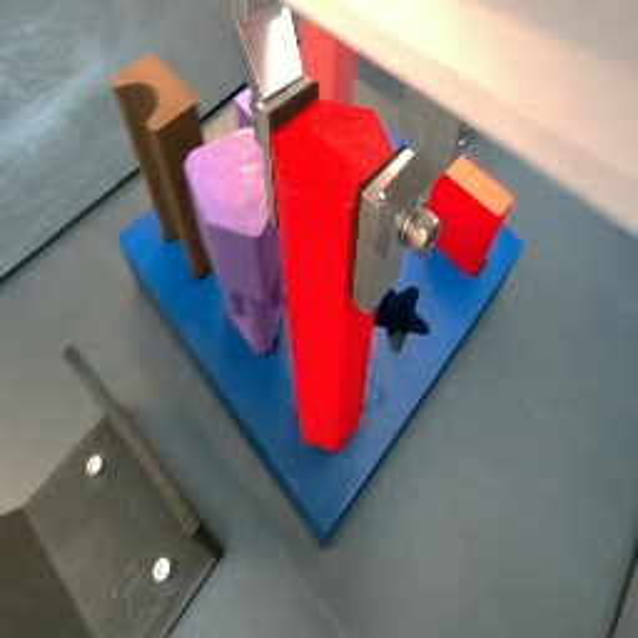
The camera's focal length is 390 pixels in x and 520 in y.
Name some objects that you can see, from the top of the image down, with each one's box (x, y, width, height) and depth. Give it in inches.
- red rectangular block: [302, 20, 54, 85]; 11.5 in
- brown wooden block: [112, 55, 97, 224]; 8.1 in
- purple block: [234, 90, 20, 37]; 11.4 in
- purple block: [184, 127, 100, 227]; 7.4 in
- red rectangular block: [429, 157, 84, 120]; 10.2 in
- blue shape sorter board: [120, 212, 401, 331]; 9.0 in
- black metal bracket: [0, 349, 222, 289]; 10.0 in

